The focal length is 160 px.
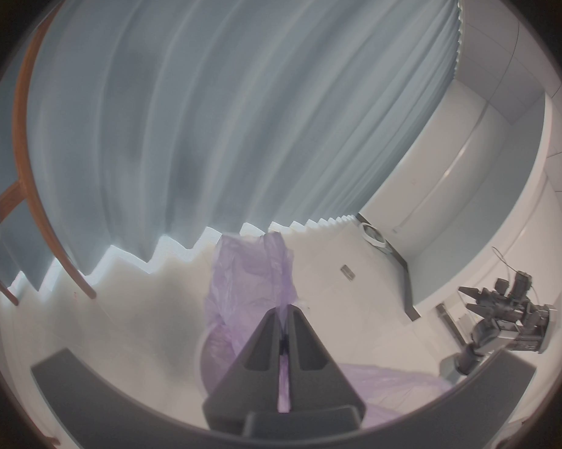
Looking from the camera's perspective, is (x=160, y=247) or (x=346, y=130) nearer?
(x=160, y=247)

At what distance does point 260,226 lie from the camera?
80.4cm

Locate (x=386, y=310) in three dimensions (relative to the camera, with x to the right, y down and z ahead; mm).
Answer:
(750, 608, 900)

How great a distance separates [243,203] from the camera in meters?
0.57

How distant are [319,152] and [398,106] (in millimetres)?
702

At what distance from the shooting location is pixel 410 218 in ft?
5.58

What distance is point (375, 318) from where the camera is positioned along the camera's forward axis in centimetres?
79.0

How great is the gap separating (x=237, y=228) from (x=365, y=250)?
135.8cm

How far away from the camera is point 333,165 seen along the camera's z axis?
30.28 inches

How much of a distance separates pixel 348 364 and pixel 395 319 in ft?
2.21

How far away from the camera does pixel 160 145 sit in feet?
0.86

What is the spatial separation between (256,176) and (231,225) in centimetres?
24.0

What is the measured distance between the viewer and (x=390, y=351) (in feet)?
2.06

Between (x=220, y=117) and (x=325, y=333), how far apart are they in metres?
0.81

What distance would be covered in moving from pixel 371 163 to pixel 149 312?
1.48 m

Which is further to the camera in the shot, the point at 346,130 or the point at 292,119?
the point at 346,130

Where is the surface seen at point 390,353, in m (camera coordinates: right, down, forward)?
(0.626, 0.729, 0.617)

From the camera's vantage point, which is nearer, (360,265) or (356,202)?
(360,265)

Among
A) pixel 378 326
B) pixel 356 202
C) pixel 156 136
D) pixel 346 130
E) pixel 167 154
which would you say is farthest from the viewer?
pixel 356 202

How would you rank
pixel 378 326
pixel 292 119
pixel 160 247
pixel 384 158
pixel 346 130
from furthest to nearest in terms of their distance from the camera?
1. pixel 384 158
2. pixel 378 326
3. pixel 346 130
4. pixel 160 247
5. pixel 292 119

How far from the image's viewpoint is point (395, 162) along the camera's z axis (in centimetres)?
146.5

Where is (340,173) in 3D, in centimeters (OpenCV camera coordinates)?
(36.1, -30.8, 89.4)

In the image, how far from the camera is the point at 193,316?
40.1cm
